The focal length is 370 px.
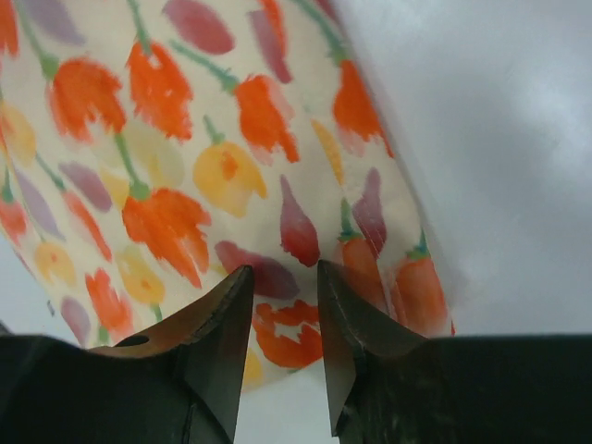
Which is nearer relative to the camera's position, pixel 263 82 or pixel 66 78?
pixel 263 82

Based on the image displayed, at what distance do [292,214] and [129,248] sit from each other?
0.094 metres

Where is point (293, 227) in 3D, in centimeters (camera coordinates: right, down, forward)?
(-0.2, 0.1, 14.3)

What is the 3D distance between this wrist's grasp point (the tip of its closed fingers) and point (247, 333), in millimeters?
30

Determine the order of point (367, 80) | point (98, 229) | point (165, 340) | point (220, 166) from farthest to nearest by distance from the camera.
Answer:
1. point (98, 229)
2. point (220, 166)
3. point (367, 80)
4. point (165, 340)

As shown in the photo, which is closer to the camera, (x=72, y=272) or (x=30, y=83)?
(x=30, y=83)

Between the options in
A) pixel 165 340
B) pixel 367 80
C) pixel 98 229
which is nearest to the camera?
pixel 165 340

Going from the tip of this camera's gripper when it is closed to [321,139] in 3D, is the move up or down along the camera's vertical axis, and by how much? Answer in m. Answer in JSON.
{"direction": "up", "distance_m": 0.049}

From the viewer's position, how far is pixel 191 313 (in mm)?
93

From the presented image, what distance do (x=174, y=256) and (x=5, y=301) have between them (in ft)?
0.610

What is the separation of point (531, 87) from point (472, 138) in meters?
0.019

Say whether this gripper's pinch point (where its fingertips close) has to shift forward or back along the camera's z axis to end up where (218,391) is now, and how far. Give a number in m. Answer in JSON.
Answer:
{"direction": "back", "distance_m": 0.063}

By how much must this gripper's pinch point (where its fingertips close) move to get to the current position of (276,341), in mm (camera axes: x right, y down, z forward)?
(-5, 35, 19)

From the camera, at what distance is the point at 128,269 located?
189 mm

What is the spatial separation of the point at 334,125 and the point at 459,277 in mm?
68

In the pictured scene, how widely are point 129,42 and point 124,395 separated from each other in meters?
0.139

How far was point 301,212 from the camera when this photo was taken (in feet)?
0.456

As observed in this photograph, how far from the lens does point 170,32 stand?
0.131 m

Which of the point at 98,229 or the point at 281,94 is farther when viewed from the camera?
the point at 98,229

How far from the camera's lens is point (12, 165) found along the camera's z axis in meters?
0.195

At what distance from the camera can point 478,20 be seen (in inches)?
3.87

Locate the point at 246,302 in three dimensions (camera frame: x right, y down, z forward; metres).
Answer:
(-0.018, 0.027, 0.127)

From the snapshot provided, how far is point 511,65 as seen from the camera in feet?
0.325

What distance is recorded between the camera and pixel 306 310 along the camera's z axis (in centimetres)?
15.7

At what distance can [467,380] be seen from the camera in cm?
3.1

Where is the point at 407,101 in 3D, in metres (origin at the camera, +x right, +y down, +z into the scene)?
(0.034, -0.038, 0.112)

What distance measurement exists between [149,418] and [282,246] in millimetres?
96
